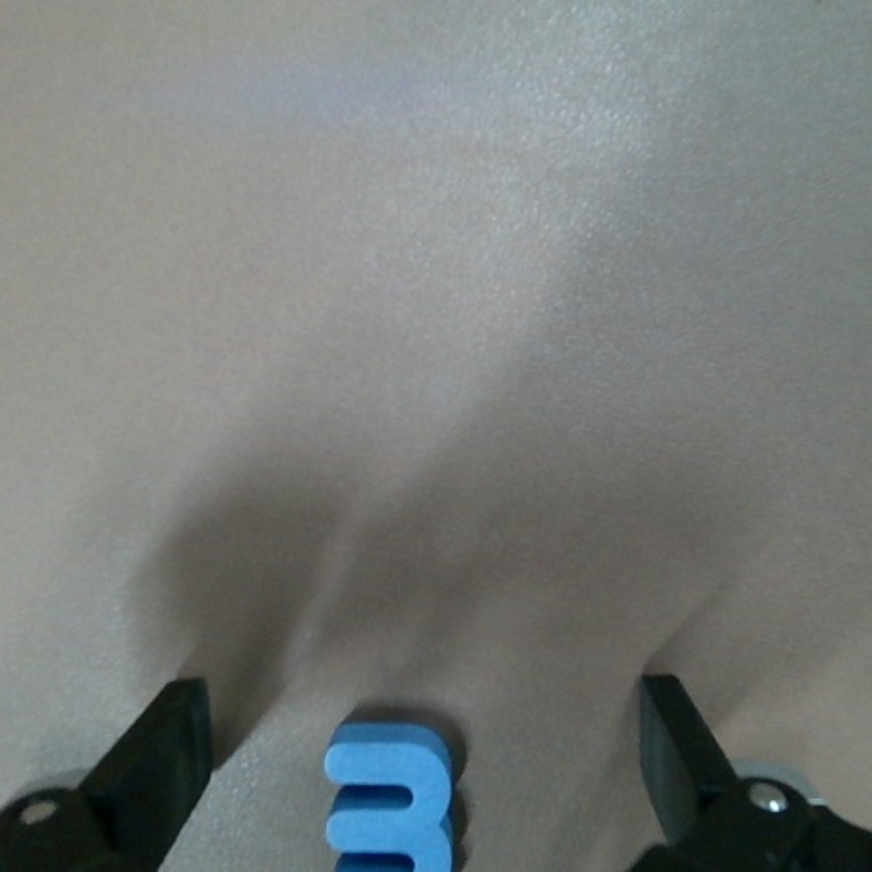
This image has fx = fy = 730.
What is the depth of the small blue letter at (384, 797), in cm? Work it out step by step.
True size: about 2.3 cm
Edges: (336, 797), (450, 797)
Size in pixels = 450 - 336 = 114 px
Distance from the camera = focal length * true size / size in pixels = 730 * 2.3 / 114 = 14.7 cm
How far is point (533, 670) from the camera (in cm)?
14.4
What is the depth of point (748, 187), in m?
0.14
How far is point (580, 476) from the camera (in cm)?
14.0
